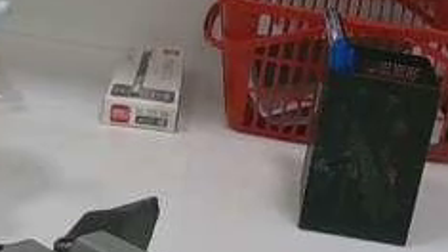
### Could you tell me the width of the black box? In centimetres, please. Tell me briefly.
About 6.8 cm, judging by the image.

### Tell me how long the black box is, end to end. In centimetres, please. Tell me briefly.
I'd say 12.4 cm.

### I want to know how far the white table is from the black box. In centimetres, please. Tell me briefly.
About 12.7 cm, straight-line.

